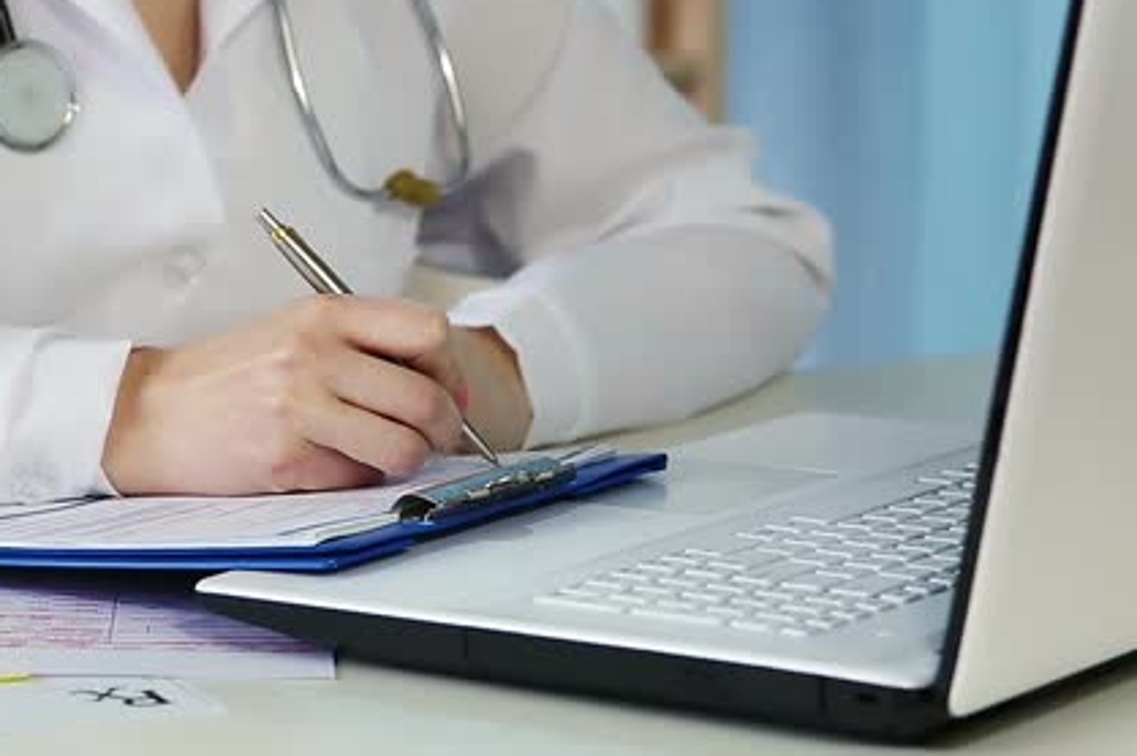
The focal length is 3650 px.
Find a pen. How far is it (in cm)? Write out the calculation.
Position in the image: (335, 289)
Endpoints: (259, 210), (499, 466)
Size in the image = √((499 − 259)² + (466 − 210)²) = 351 px
True size ≈ 11.3 cm
Depth = focal length × true size ÷ size in the image = 3650 × 11.3 ÷ 351 = 117.5 cm
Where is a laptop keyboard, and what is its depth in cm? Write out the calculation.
Position in the image: (801, 569)
Endpoints: (545, 602), (964, 531)
Size in the image = √((964 − 545)² + (602 − 531)²) = 425 px
True size ≈ 11.2 cm
Depth = focal length × true size ÷ size in the image = 3650 × 11.2 ÷ 425 = 96.2 cm
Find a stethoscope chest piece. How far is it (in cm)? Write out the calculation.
Position in the image: (28, 96)
Endpoints: (20, 42), (34, 153)
Size in the image = √((34 − 20)² + (153 − 42)²) = 112 px
True size ≈ 4.1 cm
Depth = focal length × true size ÷ size in the image = 3650 × 4.1 ÷ 112 = 133.6 cm
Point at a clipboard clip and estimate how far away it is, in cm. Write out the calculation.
Position in the image: (485, 488)
Endpoints: (393, 509), (572, 466)
Size in the image = √((572 − 393)² + (509 − 466)²) = 184 px
True size ≈ 5.3 cm
Depth = focal length × true size ÷ size in the image = 3650 × 5.3 ÷ 184 = 105.1 cm
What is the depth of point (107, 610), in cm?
102.0
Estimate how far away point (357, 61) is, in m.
1.48
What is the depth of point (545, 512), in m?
1.06
